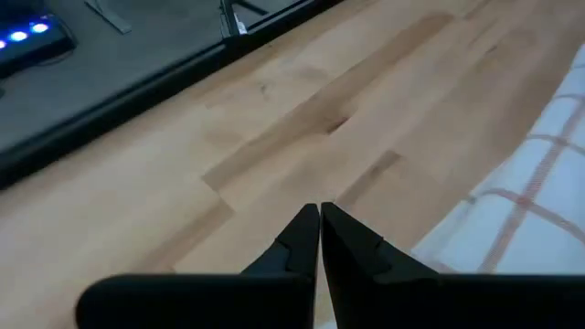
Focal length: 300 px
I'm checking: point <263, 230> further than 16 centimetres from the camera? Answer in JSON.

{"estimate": true}

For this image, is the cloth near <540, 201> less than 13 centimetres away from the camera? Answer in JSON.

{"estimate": false}

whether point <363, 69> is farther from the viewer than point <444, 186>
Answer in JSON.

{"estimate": true}

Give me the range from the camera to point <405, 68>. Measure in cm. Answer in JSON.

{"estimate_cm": 32}

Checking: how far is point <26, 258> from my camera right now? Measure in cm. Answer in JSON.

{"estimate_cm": 20}

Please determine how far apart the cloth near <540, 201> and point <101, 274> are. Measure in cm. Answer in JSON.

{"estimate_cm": 28}

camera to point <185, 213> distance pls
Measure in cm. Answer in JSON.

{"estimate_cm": 22}

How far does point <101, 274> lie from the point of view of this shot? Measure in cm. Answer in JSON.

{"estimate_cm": 19}

